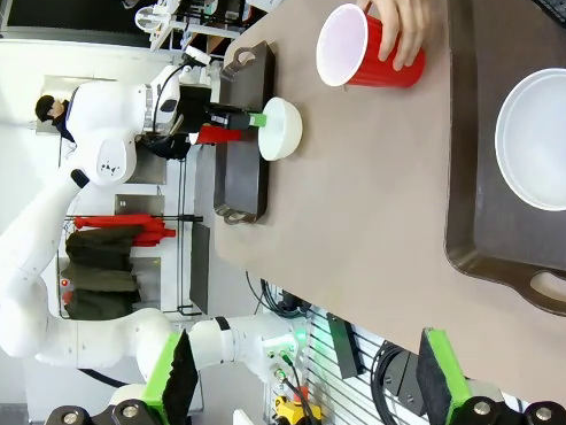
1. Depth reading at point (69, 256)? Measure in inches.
147.8
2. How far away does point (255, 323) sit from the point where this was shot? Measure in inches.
39.8
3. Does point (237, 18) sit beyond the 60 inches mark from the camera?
yep
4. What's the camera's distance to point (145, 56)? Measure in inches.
154.2
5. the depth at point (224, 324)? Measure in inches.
39.1
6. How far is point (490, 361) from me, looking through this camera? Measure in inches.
14.9
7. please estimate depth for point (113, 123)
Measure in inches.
24.5
